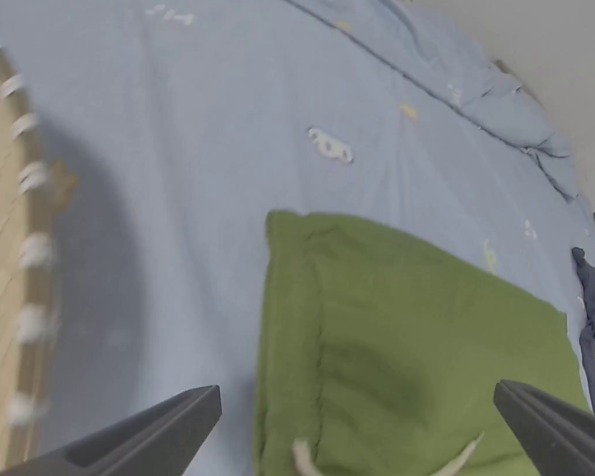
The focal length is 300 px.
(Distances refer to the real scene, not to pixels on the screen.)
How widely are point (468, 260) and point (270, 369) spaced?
26.6 cm

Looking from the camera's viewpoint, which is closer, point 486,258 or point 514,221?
point 486,258

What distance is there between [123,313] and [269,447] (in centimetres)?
10.4

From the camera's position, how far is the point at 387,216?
0.908 feet

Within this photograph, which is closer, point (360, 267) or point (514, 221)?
point (360, 267)

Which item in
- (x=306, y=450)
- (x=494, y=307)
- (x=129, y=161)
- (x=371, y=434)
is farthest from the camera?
(x=494, y=307)

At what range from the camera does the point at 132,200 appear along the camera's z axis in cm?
18.3

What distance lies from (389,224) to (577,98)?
1644 millimetres

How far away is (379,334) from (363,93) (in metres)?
0.31

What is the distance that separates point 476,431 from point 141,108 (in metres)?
0.38

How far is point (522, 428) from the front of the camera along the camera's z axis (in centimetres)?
6.1

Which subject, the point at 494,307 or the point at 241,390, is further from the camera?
the point at 494,307

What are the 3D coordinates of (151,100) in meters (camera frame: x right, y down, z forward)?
(-0.118, -0.107, 0.219)

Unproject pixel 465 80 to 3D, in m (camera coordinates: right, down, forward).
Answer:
(0.316, -0.314, 0.487)

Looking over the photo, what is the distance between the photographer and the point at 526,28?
1004 millimetres

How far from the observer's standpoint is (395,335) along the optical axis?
0.553 feet

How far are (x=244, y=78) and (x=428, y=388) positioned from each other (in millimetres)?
305

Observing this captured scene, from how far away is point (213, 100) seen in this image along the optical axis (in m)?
0.25

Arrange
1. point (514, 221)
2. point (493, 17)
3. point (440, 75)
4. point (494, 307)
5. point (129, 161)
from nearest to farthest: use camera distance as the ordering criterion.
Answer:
1. point (129, 161)
2. point (494, 307)
3. point (514, 221)
4. point (440, 75)
5. point (493, 17)

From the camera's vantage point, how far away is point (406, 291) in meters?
0.24

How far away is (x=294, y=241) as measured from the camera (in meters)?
0.19

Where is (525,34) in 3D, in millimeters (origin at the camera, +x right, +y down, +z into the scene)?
(1069, -1035, 1032)

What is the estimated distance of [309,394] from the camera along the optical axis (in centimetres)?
14.7
